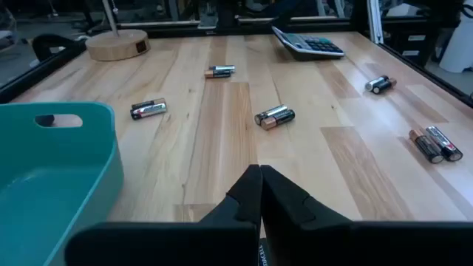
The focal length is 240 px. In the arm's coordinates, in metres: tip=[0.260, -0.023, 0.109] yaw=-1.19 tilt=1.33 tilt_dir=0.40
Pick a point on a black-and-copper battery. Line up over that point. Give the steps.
Black-and-copper battery: at (452, 154)
Going straight down, the gripper lands: below the picture
Gap right in the picture ≈ 0.217 m
Gap up in the picture ≈ 0.124 m
Picture right, in the arm's axes = (cos(yaw), sin(yaw)) = (cos(-1.19), sin(-1.19)) = (0.372, -0.928)
Picture up, in the arm's axes = (-sin(yaw), cos(yaw)) = (0.928, 0.372)
Move = gap right × picture right + gap up × picture up = 0.217 × (0.372, -0.928) + 0.124 × (0.928, 0.372) = (0.196, -0.155) m
New position = tip + move = (0.260, -0.023) + (0.196, -0.155) = (0.456, -0.178) m
Length of the move = √(0.196² + (-0.155)²) = 0.250 m
Lined up before moving (within 0.02 m)? 0.250 ≥ 0.02, so no
